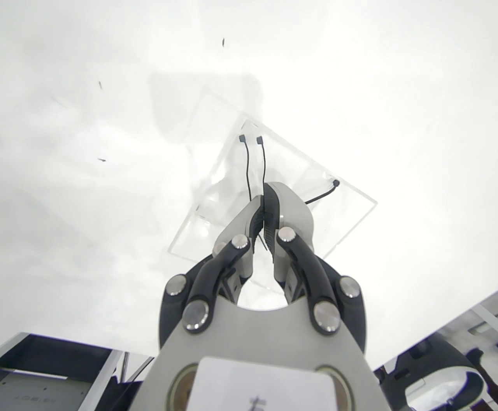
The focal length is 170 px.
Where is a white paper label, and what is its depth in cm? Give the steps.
Position in the image: (223, 384)
Edges: (193, 383), (333, 383)
Apparent size = 333 − 193 = 140 px
Actual size ≈ 3.7 cm
Depth = focal length × actual size ÷ apparent size = 170 × 3.7 ÷ 140 = 4.5 cm
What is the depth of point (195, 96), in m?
0.11
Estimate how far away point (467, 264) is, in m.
0.20
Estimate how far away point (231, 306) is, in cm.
6.1
